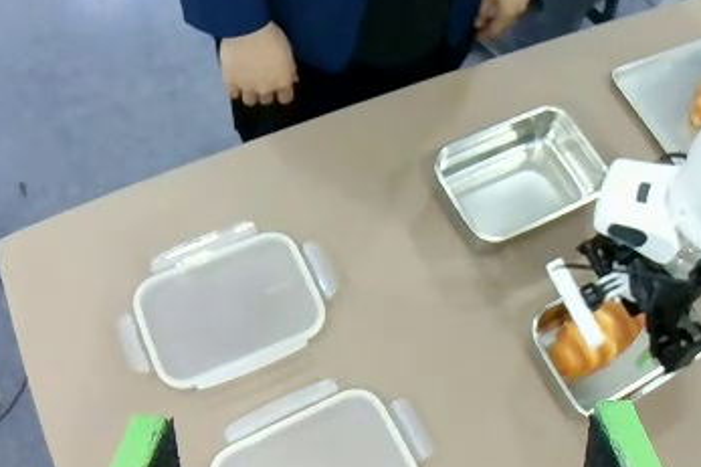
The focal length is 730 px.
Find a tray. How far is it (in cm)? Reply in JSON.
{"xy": [516, 174], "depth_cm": 86.6}
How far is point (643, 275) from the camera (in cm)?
55.3
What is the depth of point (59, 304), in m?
0.740
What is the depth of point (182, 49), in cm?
200.7
